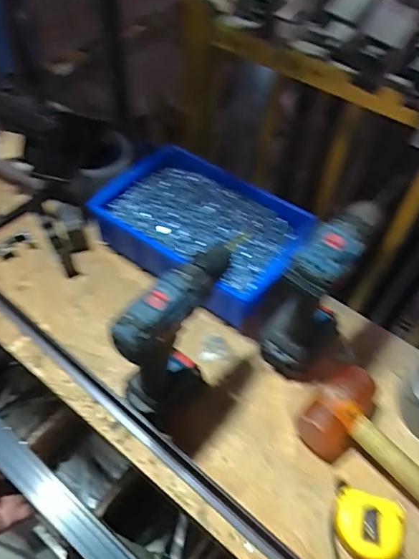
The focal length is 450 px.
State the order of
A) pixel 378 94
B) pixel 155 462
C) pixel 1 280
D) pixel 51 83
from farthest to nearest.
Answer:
pixel 51 83
pixel 1 280
pixel 378 94
pixel 155 462

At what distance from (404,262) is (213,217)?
0.48 meters

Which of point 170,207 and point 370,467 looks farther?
point 170,207

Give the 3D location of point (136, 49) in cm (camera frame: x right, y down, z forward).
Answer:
(-19.2, -60.4, 117.8)

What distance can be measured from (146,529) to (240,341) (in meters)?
0.76

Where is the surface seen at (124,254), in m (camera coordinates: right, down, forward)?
(-0.140, -0.041, 0.731)

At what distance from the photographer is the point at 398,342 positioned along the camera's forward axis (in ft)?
2.07

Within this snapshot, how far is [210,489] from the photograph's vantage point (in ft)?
1.68

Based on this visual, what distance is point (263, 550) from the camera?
48.3 cm

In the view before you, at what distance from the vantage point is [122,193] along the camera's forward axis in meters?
0.72

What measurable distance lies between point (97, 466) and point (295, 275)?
33.44 inches

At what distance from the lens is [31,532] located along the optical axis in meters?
1.15

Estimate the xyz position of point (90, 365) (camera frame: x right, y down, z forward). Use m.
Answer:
(-0.162, 0.117, 0.607)

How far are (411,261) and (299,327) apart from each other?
49.4 cm

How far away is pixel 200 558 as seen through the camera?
831 millimetres

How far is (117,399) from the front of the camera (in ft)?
1.88

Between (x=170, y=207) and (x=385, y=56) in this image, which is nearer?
(x=385, y=56)

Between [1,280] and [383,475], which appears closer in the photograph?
[383,475]

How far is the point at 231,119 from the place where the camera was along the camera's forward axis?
96.6 cm

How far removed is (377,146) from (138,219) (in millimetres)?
501

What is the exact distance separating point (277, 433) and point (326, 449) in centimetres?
6.9

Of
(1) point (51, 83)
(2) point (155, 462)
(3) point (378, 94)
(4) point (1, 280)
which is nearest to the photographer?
(2) point (155, 462)

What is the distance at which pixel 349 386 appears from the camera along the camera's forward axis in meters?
0.54
